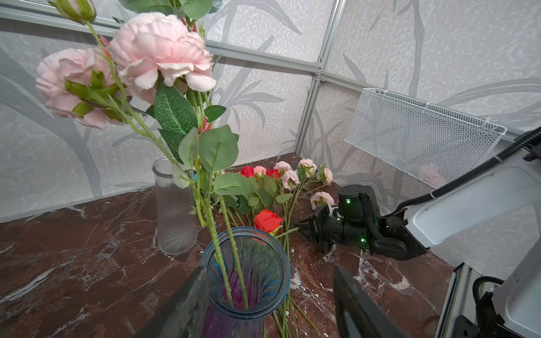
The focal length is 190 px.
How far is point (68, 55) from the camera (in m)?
0.17
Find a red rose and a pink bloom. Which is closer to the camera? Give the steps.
Red rose: at (267, 221), depth ≈ 49.5 cm
Pink bloom: at (153, 45), depth ≈ 13.7 cm
Comparison: 13.7 < 49.5
Closer: pink bloom
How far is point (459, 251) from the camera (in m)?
0.60
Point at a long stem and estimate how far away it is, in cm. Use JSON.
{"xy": [232, 240], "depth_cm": 23.8}
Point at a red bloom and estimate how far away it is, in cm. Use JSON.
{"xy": [271, 173], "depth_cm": 70.9}
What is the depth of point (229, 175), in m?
0.19
